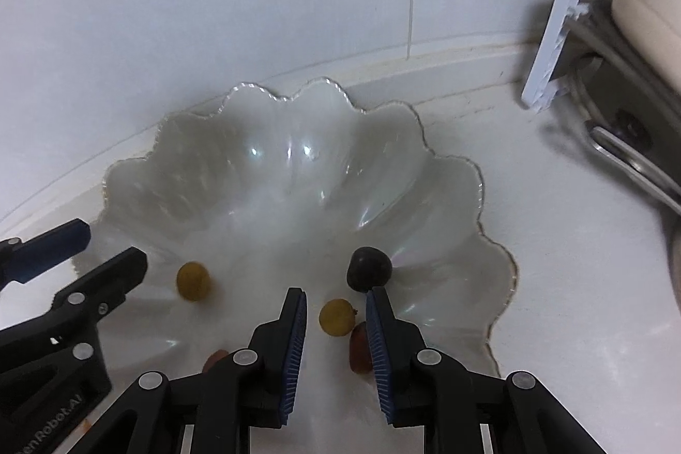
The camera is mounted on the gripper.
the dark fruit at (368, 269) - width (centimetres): 2.7
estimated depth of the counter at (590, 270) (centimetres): 19.7
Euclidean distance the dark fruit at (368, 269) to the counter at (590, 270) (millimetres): 189
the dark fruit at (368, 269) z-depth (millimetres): 192
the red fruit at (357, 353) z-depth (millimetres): 175
